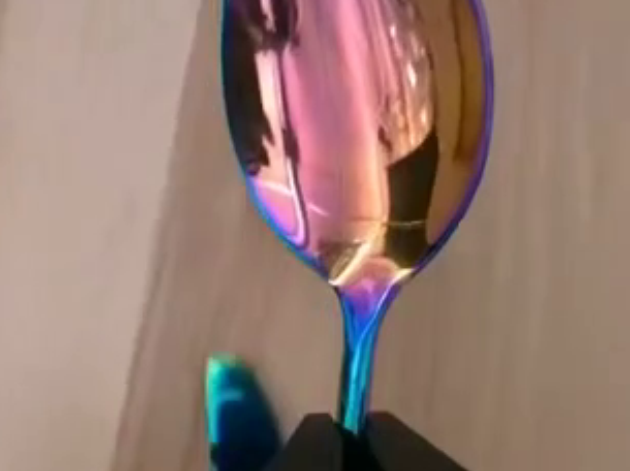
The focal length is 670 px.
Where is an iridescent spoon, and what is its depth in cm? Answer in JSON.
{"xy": [358, 71], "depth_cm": 9.6}
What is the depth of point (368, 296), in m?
0.099
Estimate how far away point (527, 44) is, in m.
0.144
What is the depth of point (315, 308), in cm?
13.9
